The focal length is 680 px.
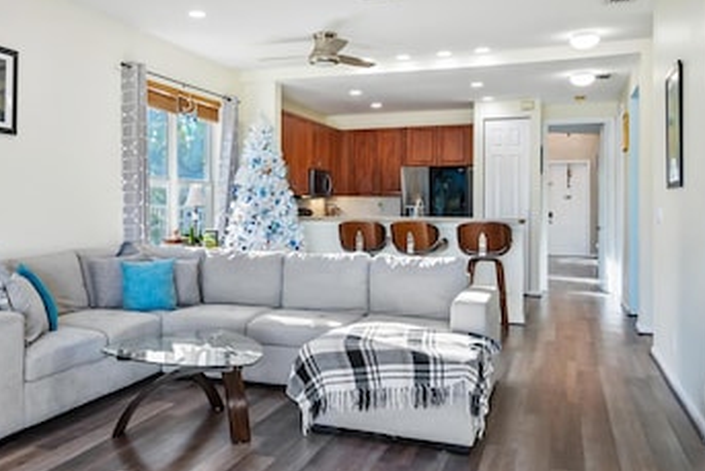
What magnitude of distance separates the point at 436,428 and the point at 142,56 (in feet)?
13.9

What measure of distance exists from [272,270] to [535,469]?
251 centimetres

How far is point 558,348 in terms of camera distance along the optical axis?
585 centimetres

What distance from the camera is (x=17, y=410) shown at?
10.7 feet

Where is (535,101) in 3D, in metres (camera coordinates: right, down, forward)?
(2.35, -1.76, 9.18)

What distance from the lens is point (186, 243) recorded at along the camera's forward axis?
21.2ft

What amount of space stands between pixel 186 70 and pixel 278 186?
58.9 inches

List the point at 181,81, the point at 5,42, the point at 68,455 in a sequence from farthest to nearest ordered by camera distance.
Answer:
the point at 181,81 > the point at 5,42 > the point at 68,455

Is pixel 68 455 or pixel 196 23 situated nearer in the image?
pixel 68 455

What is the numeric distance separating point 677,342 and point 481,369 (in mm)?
1642

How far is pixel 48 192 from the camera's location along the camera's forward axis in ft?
15.7

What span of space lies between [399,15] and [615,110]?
5157 millimetres

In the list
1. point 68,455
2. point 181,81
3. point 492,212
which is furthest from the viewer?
point 492,212

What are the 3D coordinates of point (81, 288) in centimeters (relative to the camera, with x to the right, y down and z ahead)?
(-192, 38, 460)

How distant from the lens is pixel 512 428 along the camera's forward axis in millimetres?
3795

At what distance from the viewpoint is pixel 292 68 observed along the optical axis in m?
7.48

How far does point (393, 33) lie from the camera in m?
6.09

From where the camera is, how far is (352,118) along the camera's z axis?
10.7 m

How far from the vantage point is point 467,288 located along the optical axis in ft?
15.1

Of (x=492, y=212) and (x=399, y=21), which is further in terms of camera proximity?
(x=492, y=212)

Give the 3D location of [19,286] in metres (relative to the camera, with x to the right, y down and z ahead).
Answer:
(-1.82, 0.28, 3.51)

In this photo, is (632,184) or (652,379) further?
(632,184)

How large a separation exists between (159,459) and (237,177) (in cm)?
423
